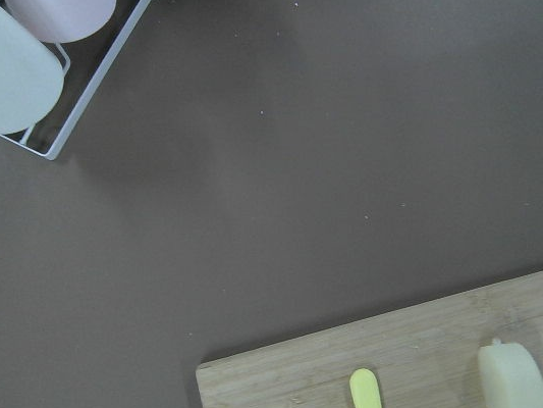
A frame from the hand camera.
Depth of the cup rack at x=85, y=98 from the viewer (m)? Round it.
About 0.42 m from the camera.
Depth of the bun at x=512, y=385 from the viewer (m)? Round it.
About 0.35 m from the camera.
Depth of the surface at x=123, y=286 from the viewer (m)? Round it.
About 0.41 m from the camera.
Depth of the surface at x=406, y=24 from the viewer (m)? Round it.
About 0.45 m from the camera.
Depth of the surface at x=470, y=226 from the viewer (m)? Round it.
About 0.42 m from the camera.
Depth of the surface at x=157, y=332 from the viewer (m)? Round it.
About 0.40 m from the camera.
